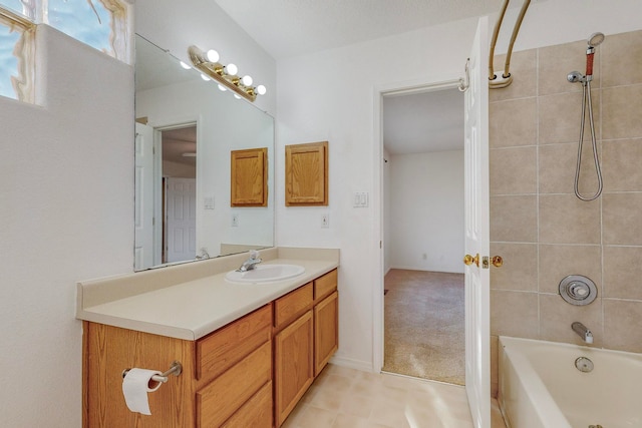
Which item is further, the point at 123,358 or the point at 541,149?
the point at 541,149

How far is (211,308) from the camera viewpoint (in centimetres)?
104

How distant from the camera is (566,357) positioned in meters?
1.54

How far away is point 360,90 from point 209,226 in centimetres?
143

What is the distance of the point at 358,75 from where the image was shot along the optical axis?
2082 millimetres

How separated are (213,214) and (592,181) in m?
2.20

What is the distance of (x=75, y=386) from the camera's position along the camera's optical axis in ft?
3.41

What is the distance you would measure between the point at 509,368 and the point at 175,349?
164 centimetres

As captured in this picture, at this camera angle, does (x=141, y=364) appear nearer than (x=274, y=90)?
Yes

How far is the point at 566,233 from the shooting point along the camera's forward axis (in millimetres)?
1619

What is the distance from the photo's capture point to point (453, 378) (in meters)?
1.91

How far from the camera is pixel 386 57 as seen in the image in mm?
2014

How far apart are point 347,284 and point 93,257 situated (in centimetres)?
152

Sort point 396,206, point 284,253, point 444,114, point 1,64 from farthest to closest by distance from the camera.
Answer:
point 396,206
point 444,114
point 284,253
point 1,64

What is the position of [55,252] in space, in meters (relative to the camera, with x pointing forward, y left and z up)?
(0.99, 0.94, -0.13)

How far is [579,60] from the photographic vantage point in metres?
1.61

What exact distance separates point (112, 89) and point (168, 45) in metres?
0.44

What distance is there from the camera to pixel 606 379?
1.47m

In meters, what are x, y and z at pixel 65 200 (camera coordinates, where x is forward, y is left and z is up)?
(1.02, 0.93, 0.05)

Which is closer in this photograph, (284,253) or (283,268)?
(283,268)

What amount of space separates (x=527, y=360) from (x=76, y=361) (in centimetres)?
204

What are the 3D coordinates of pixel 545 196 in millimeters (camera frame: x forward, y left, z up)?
(1655, -1319, 100)

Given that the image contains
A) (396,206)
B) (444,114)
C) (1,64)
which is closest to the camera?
(1,64)
